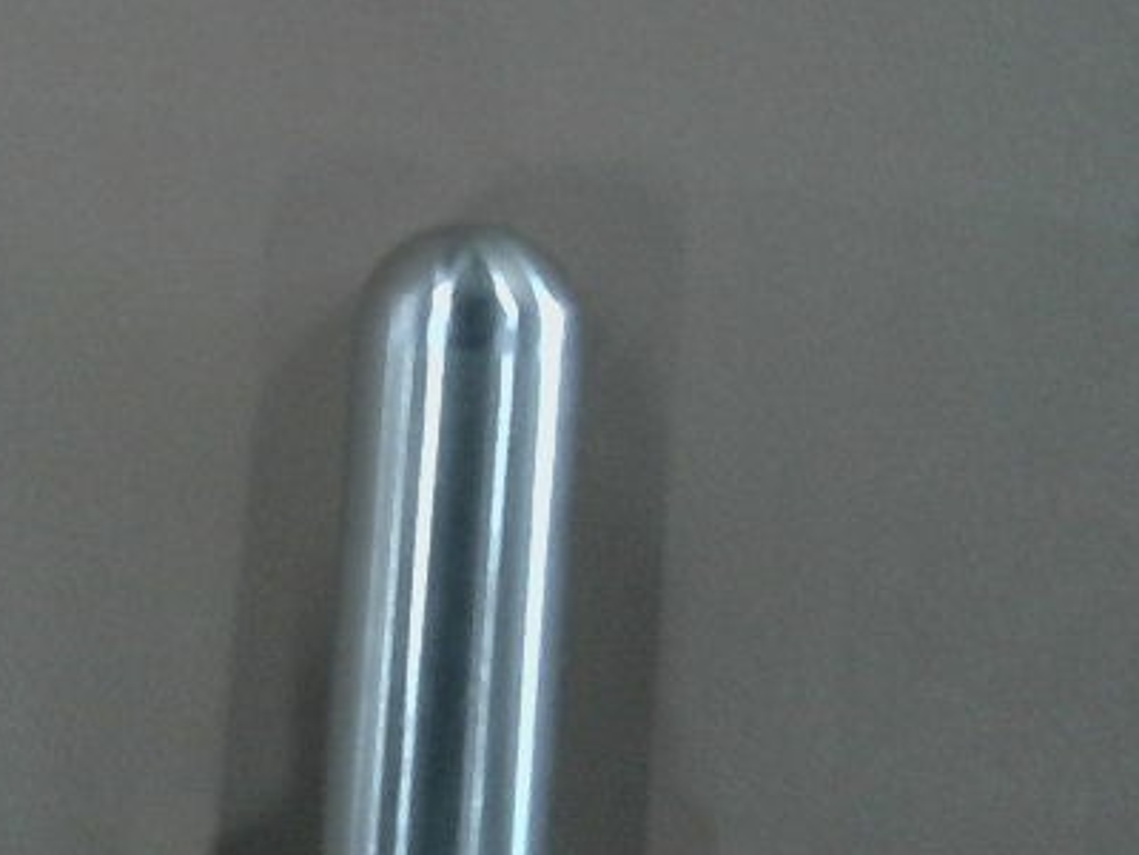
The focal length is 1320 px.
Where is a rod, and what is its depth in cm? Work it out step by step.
Location: (465, 391)
Edges: (347, 586), (560, 601)
Size in pixels = sqrt((560 - 347)^2 + (601 - 586)^2) = 214 px
True size: about 2.2 cm
Distance from the camera = focal length * true size / size in pixels = 1320 * 2.2 / 214 = 13.6 cm
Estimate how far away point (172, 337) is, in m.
0.152
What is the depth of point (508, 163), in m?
0.153
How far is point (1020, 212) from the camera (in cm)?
15.6
